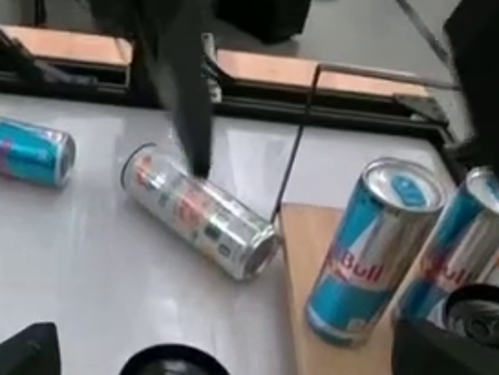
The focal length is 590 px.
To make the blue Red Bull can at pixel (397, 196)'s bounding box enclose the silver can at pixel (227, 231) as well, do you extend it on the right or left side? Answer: Left
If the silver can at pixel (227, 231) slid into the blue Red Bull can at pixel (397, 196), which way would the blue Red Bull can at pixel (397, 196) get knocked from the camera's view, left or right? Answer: Right
